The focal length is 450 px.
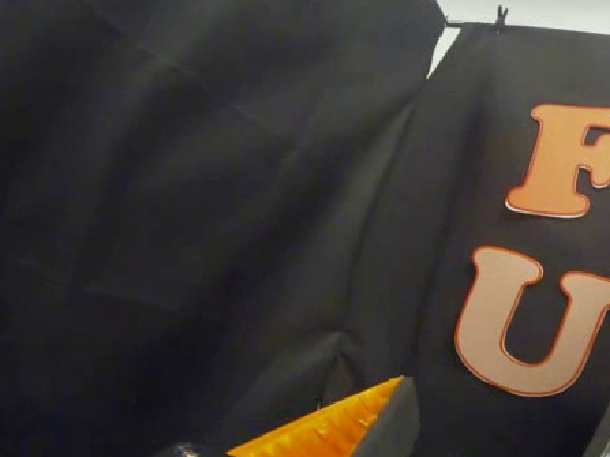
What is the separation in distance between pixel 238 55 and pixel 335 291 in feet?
1.74

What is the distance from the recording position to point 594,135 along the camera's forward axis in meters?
0.74

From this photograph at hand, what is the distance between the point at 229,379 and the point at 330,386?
0.26 m

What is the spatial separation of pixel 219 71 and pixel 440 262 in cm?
62.7

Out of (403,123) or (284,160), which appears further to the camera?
(403,123)

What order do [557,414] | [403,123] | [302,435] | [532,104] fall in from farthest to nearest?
[403,123]
[532,104]
[557,414]
[302,435]

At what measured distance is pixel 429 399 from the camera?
87.7cm

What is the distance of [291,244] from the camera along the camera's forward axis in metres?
0.82

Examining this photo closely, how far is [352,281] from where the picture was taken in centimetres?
93.4

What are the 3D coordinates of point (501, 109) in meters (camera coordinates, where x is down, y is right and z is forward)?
(-0.313, 0.439, 0.890)

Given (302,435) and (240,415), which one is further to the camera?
(240,415)

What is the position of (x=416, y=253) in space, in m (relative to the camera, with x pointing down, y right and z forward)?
(0.060, 0.239, 0.918)

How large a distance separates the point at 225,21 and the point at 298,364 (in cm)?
68.9

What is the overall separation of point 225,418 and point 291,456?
733 millimetres

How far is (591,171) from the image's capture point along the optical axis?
0.73 metres

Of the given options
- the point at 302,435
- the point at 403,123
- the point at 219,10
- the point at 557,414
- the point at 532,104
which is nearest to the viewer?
the point at 302,435

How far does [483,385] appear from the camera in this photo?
2.645ft

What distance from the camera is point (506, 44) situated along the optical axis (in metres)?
0.93

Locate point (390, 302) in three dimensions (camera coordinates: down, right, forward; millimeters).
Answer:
(176, 174, 908)

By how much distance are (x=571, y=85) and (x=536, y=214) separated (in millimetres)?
363

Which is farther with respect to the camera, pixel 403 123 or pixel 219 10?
pixel 403 123

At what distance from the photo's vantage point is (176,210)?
2.009ft

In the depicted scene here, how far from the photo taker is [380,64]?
888 mm
